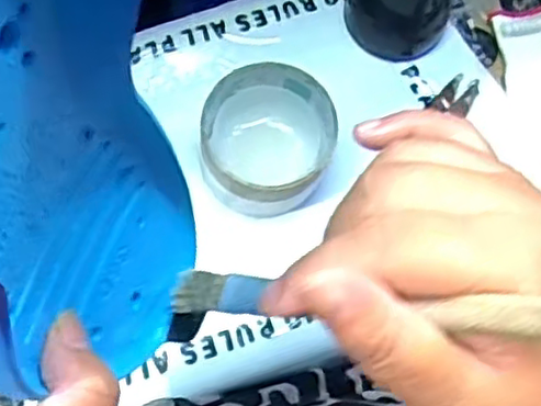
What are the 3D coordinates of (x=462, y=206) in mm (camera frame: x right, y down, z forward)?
(53, 1, 208)

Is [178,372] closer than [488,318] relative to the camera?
No

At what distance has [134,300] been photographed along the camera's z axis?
0.267m

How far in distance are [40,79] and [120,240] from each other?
0.328 ft

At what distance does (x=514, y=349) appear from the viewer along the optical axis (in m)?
0.204

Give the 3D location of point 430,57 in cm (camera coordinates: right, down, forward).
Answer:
(11.2, -10.2, 52.2)

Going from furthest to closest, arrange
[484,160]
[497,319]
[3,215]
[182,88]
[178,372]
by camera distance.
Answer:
[182,88], [178,372], [484,160], [497,319], [3,215]

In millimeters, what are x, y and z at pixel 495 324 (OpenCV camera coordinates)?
(58, 31, 193)

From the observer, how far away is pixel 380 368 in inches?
7.87

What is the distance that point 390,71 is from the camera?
0.515 m

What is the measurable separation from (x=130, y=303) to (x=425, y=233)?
116mm

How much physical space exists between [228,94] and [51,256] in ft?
0.855

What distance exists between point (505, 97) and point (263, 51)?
6.65 inches

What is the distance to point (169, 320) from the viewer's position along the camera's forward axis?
283 mm

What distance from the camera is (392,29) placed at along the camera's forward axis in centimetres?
50.3

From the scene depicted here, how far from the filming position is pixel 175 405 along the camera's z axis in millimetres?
432

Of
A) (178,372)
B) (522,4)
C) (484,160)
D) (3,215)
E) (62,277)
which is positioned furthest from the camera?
(522,4)

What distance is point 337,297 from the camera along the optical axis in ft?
0.641

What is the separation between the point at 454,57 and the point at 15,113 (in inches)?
16.69

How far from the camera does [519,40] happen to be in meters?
0.522

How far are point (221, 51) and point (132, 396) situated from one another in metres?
0.238

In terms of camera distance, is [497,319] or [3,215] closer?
[3,215]

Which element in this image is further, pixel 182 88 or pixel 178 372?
pixel 182 88
